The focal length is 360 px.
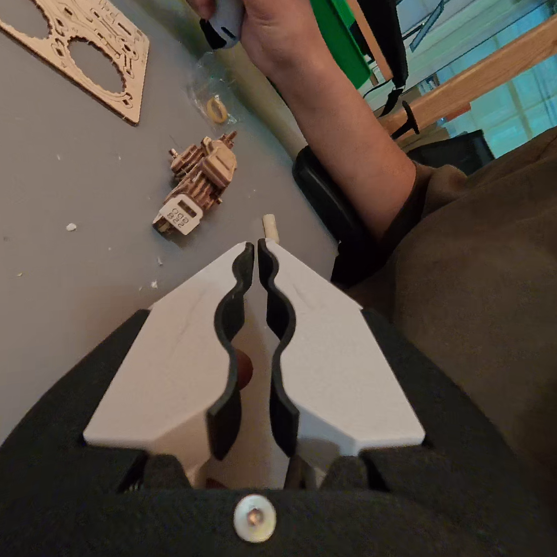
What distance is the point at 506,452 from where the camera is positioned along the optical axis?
0.066 meters

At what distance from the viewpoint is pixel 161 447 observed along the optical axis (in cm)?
6.3

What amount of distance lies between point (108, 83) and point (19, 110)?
6.6cm

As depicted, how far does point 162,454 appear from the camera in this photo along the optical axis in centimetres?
6.3

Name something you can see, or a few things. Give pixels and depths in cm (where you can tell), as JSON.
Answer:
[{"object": "partly built brown wooden model", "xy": [199, 184], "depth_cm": 16.6}, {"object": "ring", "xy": [215, 108]}, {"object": "small pale peg", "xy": [268, 227], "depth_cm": 28.1}]

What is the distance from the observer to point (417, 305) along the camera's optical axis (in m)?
0.255

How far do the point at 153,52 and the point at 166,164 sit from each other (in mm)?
98

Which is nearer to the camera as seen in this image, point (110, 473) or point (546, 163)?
point (110, 473)

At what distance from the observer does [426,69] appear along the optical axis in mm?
4707

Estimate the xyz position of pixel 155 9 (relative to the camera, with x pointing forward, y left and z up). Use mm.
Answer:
(270, 96, 208)

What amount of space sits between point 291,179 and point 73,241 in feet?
0.853

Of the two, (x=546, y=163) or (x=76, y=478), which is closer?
(x=76, y=478)

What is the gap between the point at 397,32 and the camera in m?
1.424

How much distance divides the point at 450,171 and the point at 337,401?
0.369 metres

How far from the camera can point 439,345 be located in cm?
22.6

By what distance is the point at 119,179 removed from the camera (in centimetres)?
17.9

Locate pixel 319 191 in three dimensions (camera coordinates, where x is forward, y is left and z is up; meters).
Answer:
(0.376, -0.041, 0.092)
